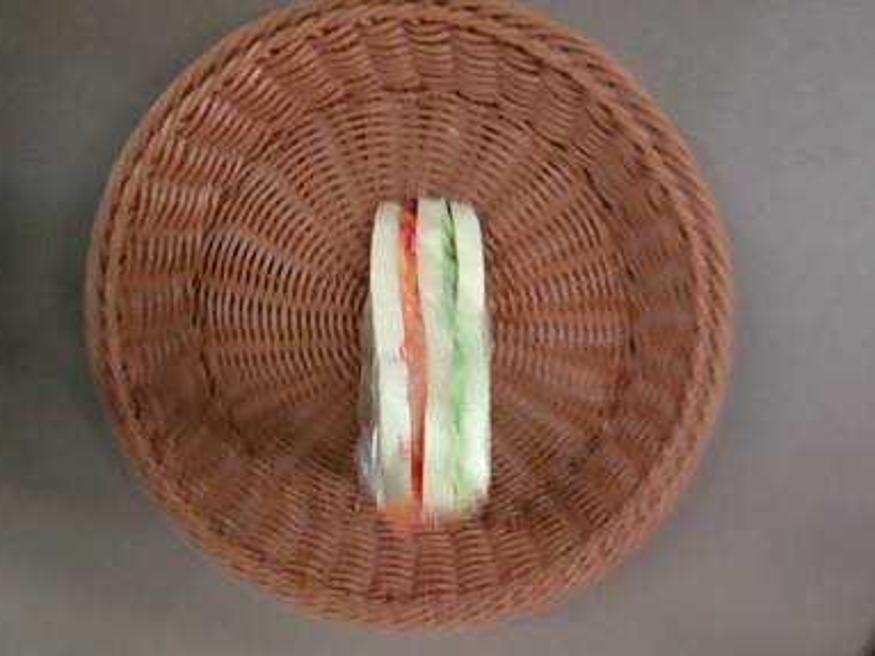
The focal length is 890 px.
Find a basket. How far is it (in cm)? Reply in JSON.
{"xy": [617, 170], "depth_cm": 39.9}
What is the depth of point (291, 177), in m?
0.42
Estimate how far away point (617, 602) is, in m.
0.49
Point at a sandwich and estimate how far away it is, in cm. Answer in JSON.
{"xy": [426, 387], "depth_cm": 36.5}
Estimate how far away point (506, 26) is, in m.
0.37
